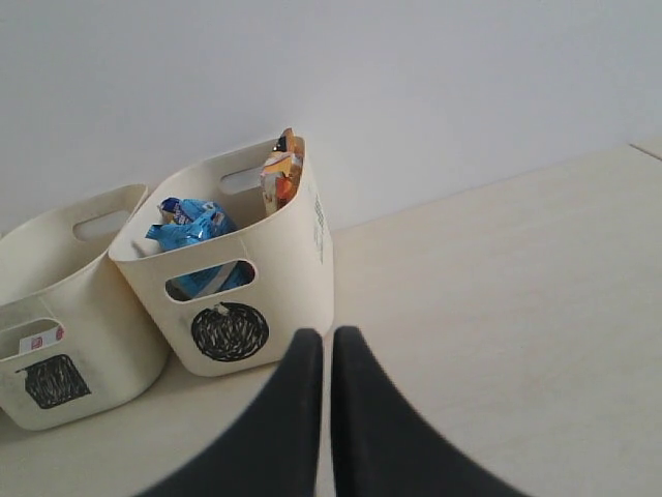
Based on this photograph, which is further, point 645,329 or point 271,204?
point 271,204

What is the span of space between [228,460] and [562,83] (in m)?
0.636

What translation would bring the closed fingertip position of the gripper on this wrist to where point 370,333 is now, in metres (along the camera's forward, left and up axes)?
(0.349, -0.039, -0.066)

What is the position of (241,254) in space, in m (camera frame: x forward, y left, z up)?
(0.407, 0.070, -0.021)

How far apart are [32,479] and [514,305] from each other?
0.441m

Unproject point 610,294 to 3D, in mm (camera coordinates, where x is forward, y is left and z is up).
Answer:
(420, -230, -55)

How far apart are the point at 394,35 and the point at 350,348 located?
52.5cm

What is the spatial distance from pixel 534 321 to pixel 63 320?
15.40 inches

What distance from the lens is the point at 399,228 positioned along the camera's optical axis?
2.062 ft

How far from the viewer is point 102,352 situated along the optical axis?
0.459 metres

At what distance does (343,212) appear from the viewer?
66.6 cm

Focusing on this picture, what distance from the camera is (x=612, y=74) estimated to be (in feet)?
1.960

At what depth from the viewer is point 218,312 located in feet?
1.439

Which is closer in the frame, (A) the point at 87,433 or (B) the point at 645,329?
(B) the point at 645,329

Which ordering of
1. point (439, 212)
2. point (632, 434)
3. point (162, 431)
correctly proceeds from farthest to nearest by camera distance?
point (439, 212) → point (162, 431) → point (632, 434)

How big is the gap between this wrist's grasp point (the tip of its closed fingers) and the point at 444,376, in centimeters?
30.3

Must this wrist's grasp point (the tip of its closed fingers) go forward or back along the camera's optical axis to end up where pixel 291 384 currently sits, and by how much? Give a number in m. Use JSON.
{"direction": "back", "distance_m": 0.031}

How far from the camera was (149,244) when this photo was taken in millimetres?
511

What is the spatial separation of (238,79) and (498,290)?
36.3cm

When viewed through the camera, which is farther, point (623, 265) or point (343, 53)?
point (343, 53)

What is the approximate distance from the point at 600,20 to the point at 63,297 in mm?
610

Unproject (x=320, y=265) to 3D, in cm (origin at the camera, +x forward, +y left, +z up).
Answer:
(48.5, 0.8, -3.6)

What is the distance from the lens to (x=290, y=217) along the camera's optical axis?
421 millimetres

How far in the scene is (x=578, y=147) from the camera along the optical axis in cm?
63.8

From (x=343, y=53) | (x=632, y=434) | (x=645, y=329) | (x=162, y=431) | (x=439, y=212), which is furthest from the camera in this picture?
(x=439, y=212)

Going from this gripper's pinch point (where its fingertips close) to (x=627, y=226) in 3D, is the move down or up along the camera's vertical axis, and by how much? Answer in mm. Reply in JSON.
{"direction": "up", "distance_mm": 33}

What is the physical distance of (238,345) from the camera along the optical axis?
456mm
